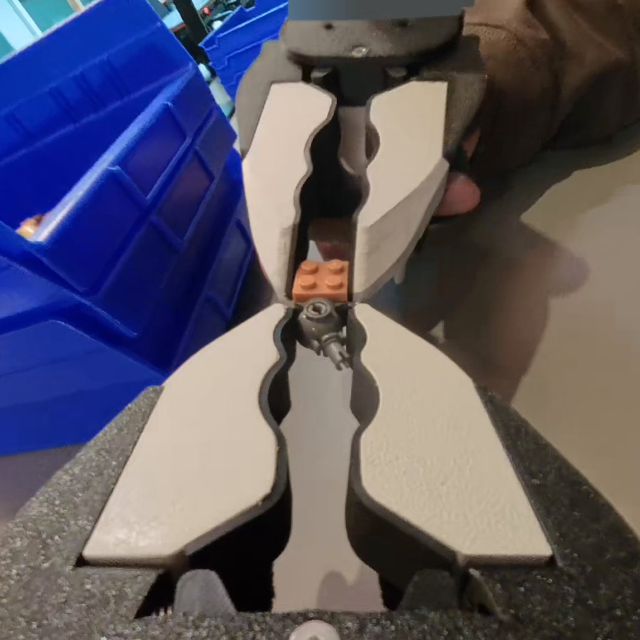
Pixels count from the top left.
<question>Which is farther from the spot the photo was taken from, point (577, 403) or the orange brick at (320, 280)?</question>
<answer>The farther one is point (577, 403).</answer>
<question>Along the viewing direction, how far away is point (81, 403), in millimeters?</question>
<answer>About 238 millimeters.</answer>
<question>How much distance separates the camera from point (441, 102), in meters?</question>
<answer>That's 0.163 meters.</answer>
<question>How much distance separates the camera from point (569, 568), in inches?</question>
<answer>2.4 inches, roughly.</answer>
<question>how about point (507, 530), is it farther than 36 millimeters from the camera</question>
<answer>yes</answer>
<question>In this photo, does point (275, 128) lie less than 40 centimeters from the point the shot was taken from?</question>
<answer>yes</answer>
